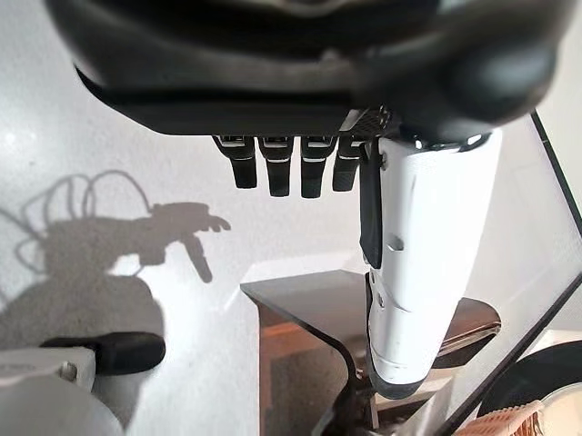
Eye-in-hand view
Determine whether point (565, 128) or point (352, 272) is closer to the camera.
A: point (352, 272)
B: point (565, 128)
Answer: A: point (352, 272)
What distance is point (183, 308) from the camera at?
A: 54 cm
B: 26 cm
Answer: A: 54 cm
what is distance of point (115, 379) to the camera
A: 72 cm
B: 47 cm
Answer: B: 47 cm
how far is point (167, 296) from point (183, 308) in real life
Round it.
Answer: 3 cm.
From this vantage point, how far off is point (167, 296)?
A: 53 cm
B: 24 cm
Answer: A: 53 cm
